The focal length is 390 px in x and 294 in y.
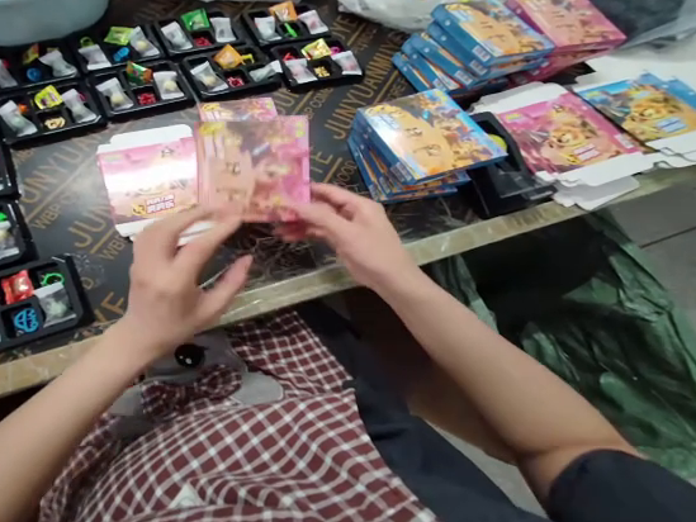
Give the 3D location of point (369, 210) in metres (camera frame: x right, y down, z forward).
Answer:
(0.017, -0.055, 0.332)

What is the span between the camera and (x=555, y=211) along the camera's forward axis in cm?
53.5

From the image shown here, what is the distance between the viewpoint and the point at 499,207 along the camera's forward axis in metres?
0.518

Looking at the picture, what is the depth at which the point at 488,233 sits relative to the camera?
501 millimetres

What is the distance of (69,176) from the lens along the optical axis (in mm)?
398

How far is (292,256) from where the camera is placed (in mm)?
453

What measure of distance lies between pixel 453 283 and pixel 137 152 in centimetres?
51.5

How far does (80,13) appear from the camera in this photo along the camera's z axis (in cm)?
40.1

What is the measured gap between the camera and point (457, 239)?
1.590 feet

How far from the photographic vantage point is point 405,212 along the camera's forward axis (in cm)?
50.6

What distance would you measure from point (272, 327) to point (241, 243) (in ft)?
0.442

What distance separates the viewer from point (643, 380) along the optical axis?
84.7 centimetres

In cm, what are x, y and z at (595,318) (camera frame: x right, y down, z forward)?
(41.4, 11.8, 86.5)

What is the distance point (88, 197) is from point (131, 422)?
0.307m

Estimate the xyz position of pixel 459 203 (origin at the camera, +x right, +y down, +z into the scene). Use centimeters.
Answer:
(13.4, -9.8, 53.1)
